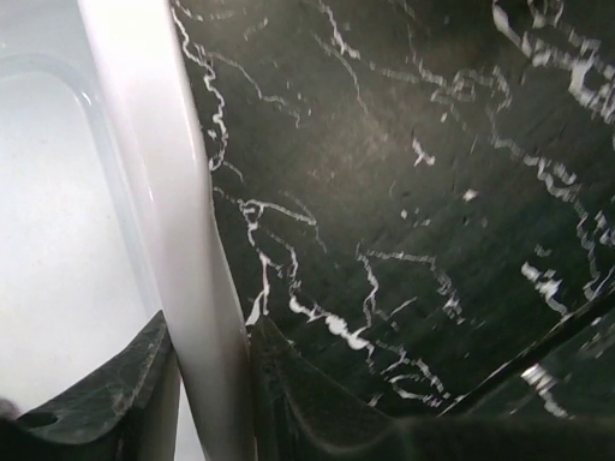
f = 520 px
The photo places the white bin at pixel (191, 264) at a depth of 12 cm.
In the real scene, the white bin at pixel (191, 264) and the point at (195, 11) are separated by 16 cm, point to point.
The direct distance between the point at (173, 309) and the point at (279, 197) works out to 15 cm.
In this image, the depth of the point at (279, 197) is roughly 27 cm.
